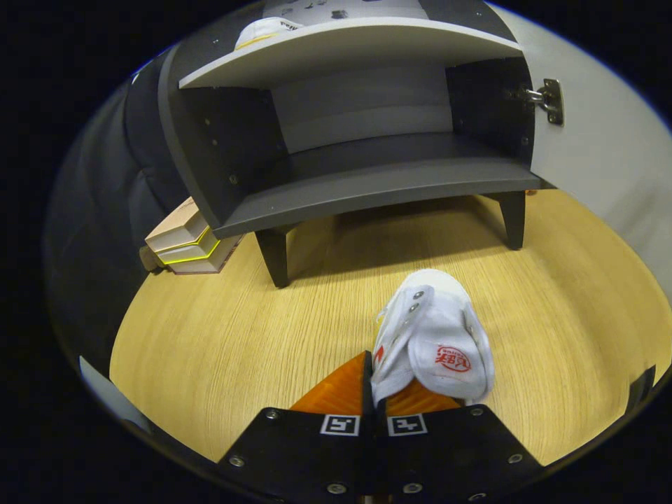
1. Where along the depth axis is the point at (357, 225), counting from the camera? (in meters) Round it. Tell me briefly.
Approximately 0.35 m.
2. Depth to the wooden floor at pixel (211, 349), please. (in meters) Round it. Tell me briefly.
Looks like 0.24 m.
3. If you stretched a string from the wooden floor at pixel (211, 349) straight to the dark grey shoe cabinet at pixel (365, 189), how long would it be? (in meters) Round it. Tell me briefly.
Just about 0.28 m.
